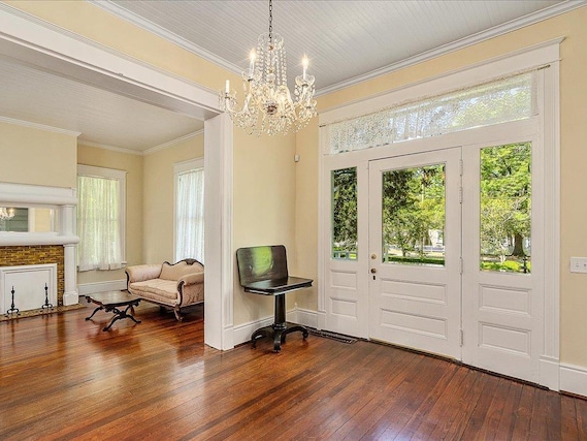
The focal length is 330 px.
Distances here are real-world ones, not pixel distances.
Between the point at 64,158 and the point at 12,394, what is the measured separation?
4.35 m

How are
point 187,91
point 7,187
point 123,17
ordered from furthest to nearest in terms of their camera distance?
point 7,187, point 187,91, point 123,17

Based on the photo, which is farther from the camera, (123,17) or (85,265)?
(85,265)

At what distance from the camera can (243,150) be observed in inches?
154

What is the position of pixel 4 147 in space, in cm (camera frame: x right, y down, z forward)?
(-458, -116, 513)

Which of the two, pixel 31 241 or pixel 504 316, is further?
pixel 31 241

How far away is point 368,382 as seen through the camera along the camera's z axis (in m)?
2.92

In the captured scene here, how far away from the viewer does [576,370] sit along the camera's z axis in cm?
276

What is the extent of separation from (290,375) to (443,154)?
8.69ft

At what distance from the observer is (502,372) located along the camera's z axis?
3079 mm

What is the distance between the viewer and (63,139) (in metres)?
5.71

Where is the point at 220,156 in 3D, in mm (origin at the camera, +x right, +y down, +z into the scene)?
(-820, -714, 3676)

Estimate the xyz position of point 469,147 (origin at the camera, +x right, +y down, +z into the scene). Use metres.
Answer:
(1.72, -0.72, 3.28)

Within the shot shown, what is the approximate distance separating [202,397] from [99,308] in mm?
3122

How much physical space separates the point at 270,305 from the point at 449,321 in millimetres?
2088

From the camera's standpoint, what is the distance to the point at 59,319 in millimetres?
4878

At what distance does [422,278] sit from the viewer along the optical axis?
3578 millimetres

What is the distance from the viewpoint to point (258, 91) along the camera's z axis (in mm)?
2423

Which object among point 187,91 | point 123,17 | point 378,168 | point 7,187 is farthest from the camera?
point 7,187

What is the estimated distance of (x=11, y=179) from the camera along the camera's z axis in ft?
17.0

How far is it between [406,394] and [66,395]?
9.05ft

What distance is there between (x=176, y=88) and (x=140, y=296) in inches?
138

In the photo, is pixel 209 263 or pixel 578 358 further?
pixel 209 263
